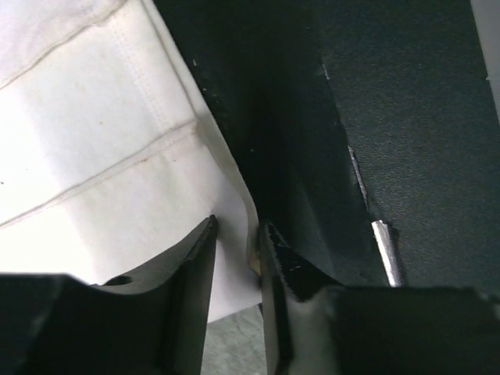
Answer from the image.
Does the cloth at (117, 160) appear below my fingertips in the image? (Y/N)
N.

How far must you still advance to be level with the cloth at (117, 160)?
3 cm.

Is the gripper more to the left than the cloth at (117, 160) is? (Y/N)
N.

